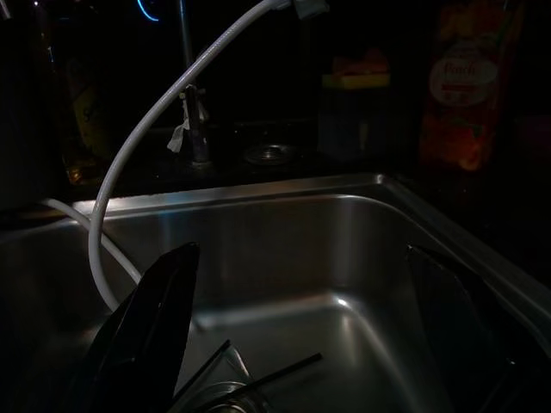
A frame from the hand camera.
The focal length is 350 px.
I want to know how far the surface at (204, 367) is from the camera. 17.9 inches
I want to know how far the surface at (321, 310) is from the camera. 20.3 inches
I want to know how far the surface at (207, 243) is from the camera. 18.6 inches
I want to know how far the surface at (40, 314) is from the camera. 16.8 inches
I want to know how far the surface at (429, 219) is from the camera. 15.5 inches
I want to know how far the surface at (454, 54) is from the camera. 16.3 inches
